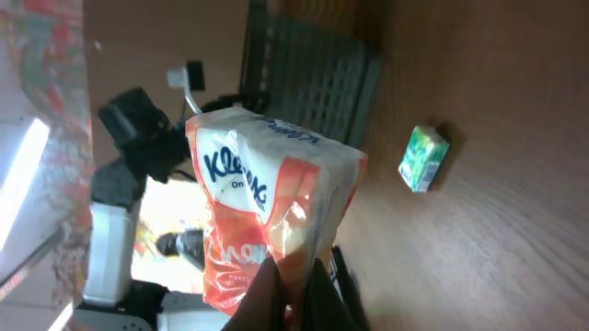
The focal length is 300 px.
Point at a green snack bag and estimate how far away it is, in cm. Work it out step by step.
Position in the image: (428, 146)
Edge pixels: (407, 185), (434, 131)
Apparent size = √((434 - 407)² + (185 - 131)²) = 60 px
Actual size ≈ 8.0 cm
Depth = focal length · actual size / apparent size = 300 · 8.0 / 60 = 40.0 cm
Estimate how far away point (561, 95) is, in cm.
24.3
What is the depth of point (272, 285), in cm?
7.6
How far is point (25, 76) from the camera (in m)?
2.779
